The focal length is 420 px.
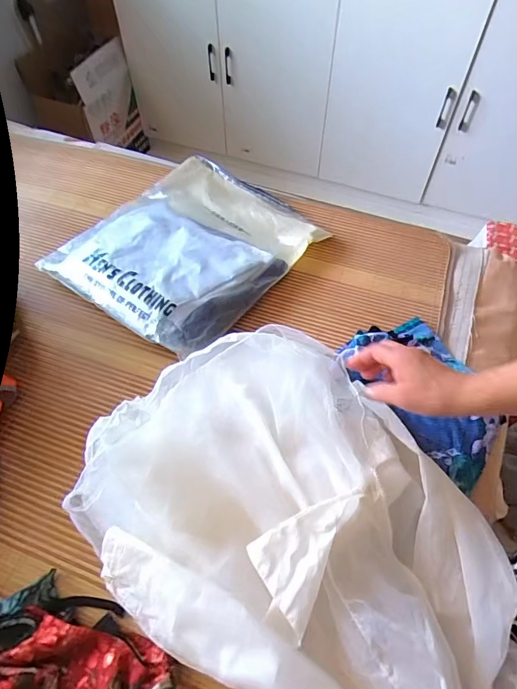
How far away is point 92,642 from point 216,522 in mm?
182

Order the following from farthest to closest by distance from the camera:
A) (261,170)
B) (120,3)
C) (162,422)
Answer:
1. (261,170)
2. (120,3)
3. (162,422)

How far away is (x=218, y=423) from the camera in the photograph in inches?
19.18

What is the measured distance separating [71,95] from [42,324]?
1324 millimetres

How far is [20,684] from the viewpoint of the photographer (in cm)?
39.8

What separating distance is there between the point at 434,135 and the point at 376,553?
1.353 m

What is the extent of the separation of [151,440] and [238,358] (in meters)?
0.141

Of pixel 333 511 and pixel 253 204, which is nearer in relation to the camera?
pixel 333 511

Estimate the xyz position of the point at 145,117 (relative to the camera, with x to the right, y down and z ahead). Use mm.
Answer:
(-480, -964, 1769)

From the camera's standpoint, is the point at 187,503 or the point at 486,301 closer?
the point at 187,503

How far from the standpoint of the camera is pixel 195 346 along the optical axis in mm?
619

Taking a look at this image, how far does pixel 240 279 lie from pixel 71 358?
0.979 ft

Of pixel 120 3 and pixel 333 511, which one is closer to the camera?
pixel 333 511

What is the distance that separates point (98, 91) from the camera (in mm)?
1553

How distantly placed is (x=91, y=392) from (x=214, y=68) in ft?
4.500

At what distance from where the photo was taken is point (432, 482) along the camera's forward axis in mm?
458

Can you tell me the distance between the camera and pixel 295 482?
44.8cm

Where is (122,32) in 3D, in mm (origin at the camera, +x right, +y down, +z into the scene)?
(-491, -1126, 1503)

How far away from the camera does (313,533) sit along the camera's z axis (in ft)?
1.358

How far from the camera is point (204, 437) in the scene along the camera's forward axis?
1.533 feet

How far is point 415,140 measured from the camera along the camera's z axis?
141.0 cm

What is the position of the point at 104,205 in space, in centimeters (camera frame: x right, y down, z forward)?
(-32.0, -28.9, 86.6)

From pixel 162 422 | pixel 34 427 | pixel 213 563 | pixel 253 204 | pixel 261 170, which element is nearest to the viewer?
pixel 213 563
